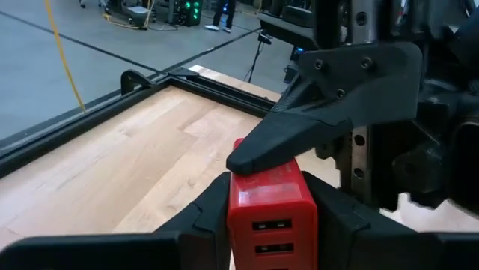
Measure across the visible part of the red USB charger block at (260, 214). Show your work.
Physical span ≈ 2.6 cm
Opposite edges: (227, 214), (317, 214)
Span in the image = 317 - 227 = 90 px
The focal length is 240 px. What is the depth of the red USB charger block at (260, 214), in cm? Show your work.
Distance from the camera = focal length * physical span / span in the image = 240 * 2.6 / 90 = 6.9 cm
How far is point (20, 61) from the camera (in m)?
2.13
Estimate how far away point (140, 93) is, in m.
0.50
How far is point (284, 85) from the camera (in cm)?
300.0
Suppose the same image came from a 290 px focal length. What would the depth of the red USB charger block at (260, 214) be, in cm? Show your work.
Distance from the camera = focal length * physical span / span in the image = 290 * 2.6 / 90 = 8.4 cm
